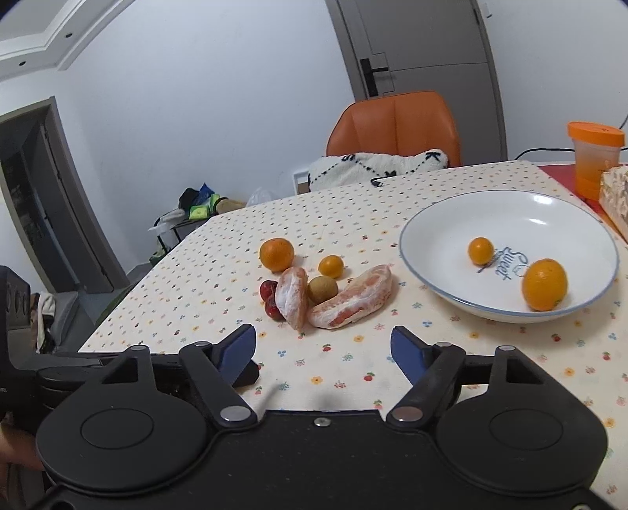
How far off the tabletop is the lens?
16.6 centimeters.
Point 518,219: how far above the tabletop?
1.8 centimeters.
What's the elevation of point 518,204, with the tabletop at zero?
2.9 centimeters.
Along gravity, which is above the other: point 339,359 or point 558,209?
Point 558,209.
